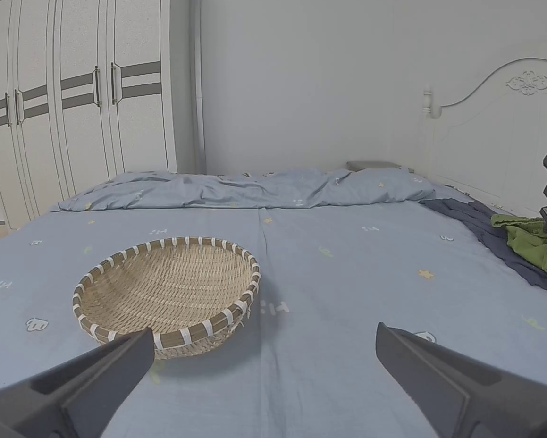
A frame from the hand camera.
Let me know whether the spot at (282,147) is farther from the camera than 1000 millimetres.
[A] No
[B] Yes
[B]
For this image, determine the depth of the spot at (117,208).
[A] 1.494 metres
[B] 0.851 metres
[B]
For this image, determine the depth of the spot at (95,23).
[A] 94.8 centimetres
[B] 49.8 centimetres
[A]
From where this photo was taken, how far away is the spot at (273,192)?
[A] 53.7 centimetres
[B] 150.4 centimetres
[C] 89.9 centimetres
[C]
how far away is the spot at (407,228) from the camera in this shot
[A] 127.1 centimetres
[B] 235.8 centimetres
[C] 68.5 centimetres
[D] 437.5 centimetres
[C]
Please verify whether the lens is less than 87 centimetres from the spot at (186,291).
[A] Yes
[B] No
[A]
